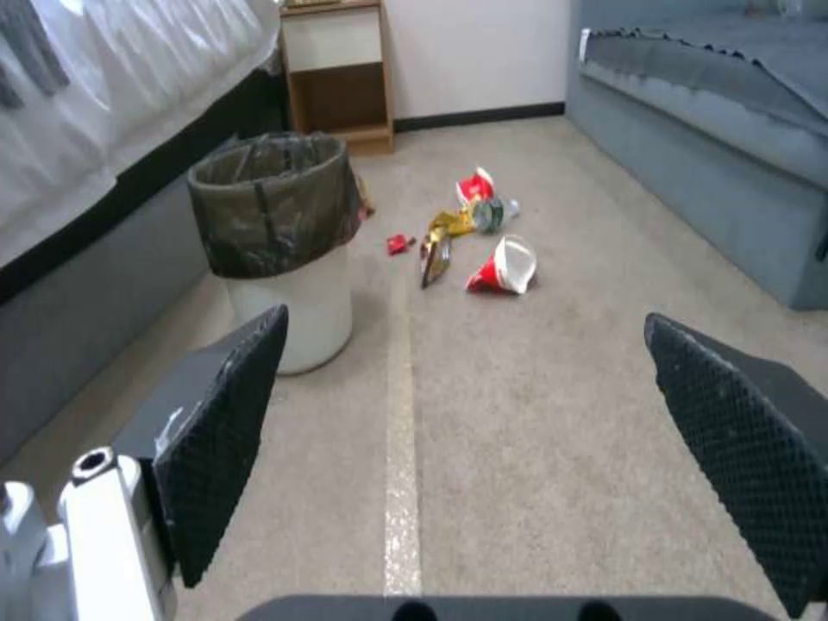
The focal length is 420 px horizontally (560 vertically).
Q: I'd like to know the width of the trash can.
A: Approximately 22.4 cm
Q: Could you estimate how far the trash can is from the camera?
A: Approximately 58.6 cm
